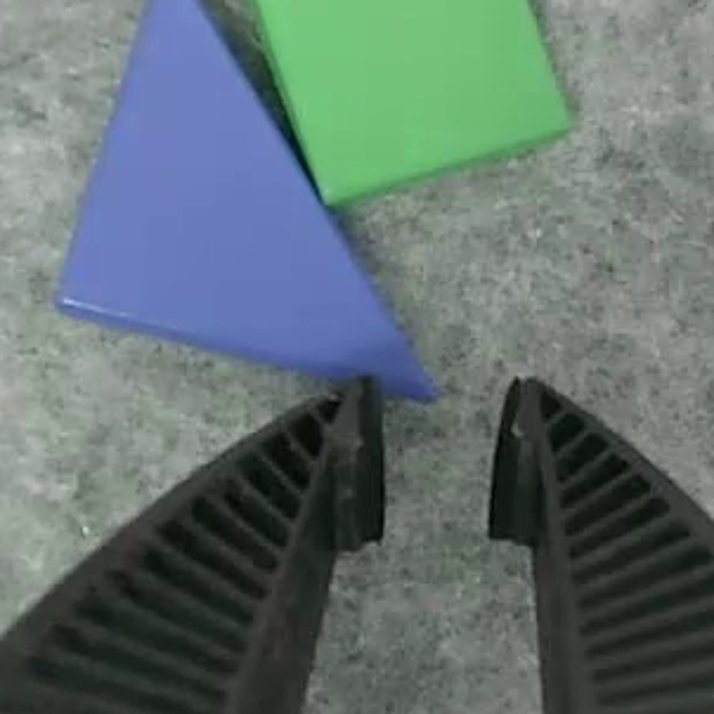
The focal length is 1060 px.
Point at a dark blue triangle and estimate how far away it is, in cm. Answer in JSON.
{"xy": [216, 209], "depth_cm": 13.5}
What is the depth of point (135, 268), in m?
0.13
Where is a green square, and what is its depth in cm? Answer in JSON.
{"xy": [405, 41], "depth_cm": 14.3}
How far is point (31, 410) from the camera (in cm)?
13.5
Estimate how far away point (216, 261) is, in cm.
13.4
